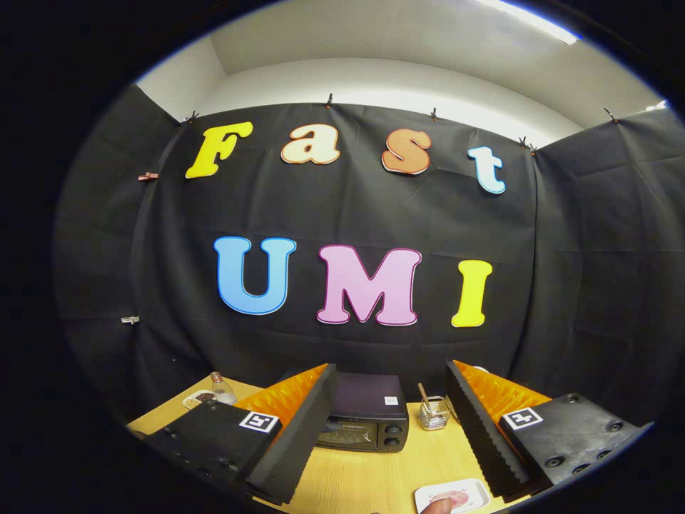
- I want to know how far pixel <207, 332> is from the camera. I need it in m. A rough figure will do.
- 0.80 m
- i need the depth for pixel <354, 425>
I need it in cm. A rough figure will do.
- 37 cm
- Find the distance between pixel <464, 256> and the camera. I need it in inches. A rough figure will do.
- 31 in
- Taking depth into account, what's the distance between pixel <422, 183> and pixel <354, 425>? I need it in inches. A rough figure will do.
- 35 in
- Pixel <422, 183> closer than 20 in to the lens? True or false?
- false
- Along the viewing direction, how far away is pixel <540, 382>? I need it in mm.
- 619 mm
